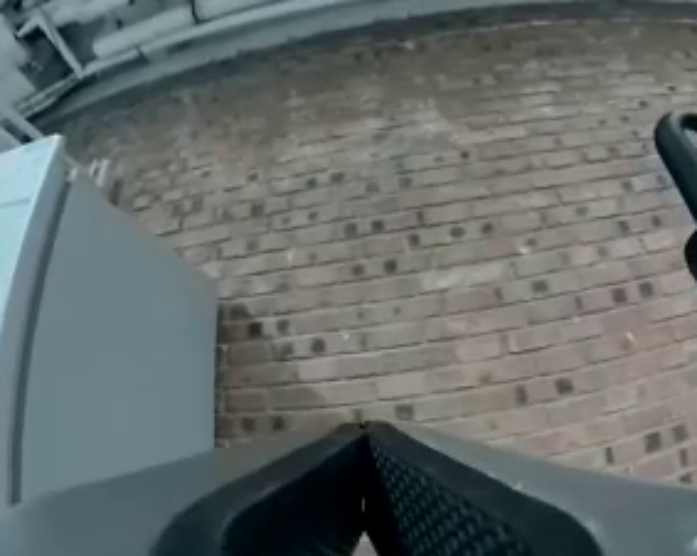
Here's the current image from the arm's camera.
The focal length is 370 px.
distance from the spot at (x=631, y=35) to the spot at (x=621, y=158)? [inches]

27.1 inches.

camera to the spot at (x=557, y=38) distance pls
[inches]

43.6 inches.

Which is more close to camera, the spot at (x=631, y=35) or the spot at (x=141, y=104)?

The spot at (x=631, y=35).

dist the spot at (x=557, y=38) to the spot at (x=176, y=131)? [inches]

59.2 inches.

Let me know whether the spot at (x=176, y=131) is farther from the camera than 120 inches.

No.

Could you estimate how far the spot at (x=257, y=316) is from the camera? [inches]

38.3 inches.

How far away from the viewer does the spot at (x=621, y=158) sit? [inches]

35.8 inches.

